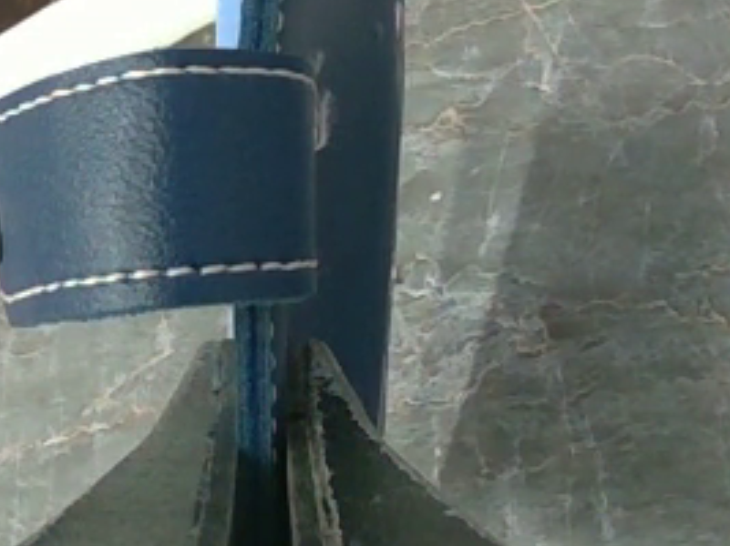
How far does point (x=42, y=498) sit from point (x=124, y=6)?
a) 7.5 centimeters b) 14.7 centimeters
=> b
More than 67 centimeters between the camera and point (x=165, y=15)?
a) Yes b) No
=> b
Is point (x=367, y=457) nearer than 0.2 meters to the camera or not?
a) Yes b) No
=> a
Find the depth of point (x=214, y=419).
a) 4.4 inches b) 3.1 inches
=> a
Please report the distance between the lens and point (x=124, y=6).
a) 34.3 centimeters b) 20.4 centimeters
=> a
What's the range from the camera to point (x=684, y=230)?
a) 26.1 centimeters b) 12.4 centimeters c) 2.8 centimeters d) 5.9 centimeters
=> a
